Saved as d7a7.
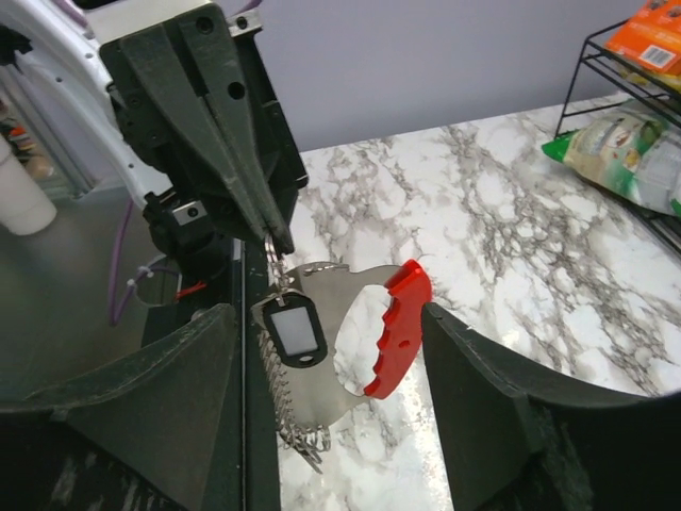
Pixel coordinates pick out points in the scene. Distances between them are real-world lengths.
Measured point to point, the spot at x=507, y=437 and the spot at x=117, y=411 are 7 cm apart.
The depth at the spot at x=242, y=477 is 40 cm.
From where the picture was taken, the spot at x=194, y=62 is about 19 cm away.
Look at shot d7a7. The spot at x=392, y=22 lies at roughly 66 cm from the camera.
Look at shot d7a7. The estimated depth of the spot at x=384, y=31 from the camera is 67 cm.
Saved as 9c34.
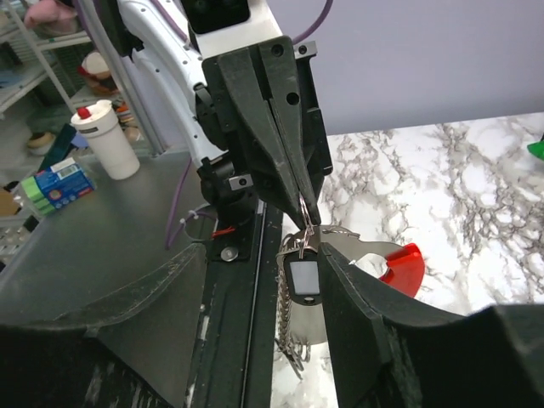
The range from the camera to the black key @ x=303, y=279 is 16 cm.
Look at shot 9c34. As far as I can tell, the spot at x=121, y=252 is 62 cm from the camera.
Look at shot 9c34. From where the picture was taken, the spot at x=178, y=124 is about 51 cm away.
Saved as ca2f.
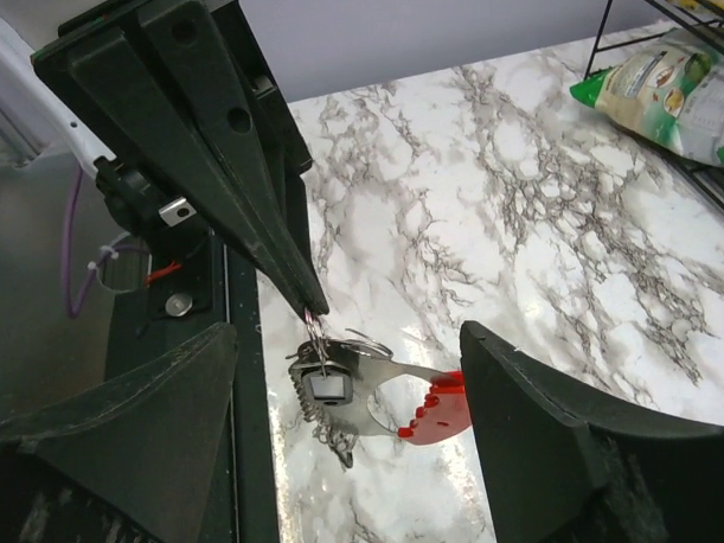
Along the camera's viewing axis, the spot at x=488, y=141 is 61 cm out.
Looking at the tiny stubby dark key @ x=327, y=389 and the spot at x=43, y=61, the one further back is the tiny stubby dark key @ x=327, y=389.
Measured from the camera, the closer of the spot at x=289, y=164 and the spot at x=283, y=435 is the spot at x=289, y=164.
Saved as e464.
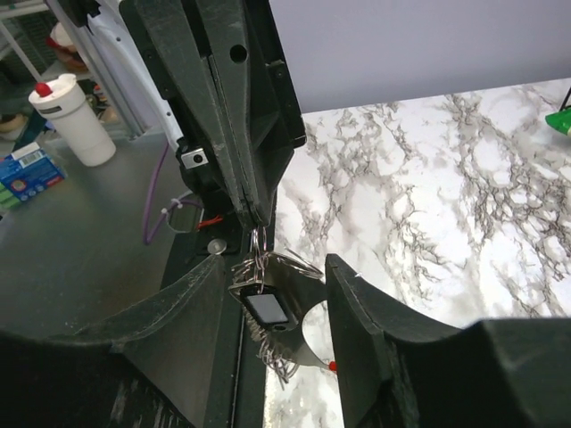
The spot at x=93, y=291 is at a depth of 52 cm.
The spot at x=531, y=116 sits 61 cm from the camera.
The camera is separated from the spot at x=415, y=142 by 62 cm.
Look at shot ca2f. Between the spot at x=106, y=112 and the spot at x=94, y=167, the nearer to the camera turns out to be the spot at x=106, y=112.
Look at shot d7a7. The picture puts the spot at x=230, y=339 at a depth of 14 cm.
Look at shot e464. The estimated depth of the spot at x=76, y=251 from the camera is 58 cm.
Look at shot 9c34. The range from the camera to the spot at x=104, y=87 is 217 cm.
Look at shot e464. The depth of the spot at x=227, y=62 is 16 cm.
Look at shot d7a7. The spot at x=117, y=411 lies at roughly 7 cm from the camera.
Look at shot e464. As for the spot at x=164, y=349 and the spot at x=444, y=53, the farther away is the spot at x=444, y=53.
